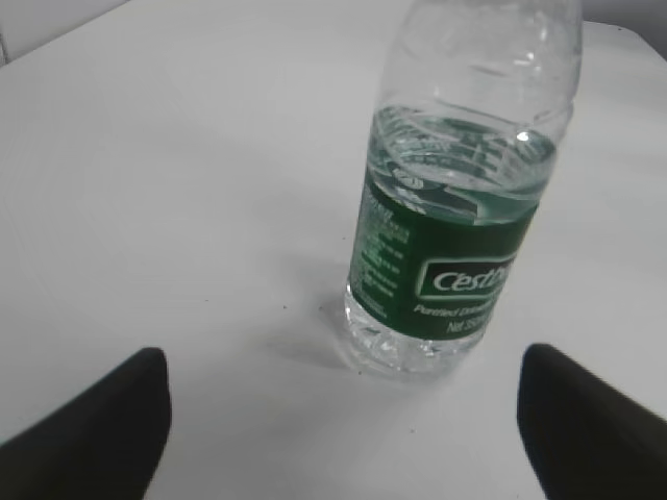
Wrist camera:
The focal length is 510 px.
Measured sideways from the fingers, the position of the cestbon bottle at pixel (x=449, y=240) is 0.033 m to the right.
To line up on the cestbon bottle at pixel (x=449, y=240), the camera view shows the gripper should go up.
